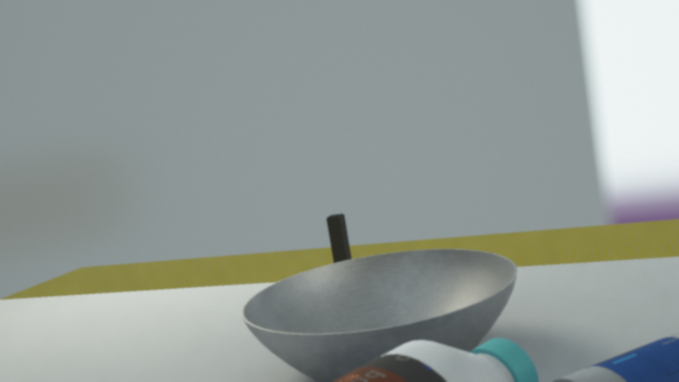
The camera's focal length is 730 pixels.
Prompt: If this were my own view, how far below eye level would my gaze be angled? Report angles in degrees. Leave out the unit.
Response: 7

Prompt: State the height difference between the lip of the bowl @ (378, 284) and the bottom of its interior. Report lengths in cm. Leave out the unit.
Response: 4

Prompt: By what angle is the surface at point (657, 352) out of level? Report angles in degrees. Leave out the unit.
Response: 7

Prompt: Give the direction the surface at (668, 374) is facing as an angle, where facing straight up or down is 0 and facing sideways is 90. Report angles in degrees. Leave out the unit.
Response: 34

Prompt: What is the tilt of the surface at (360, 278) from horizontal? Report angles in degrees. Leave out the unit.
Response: 58

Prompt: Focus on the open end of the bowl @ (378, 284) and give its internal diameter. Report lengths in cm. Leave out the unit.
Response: 15

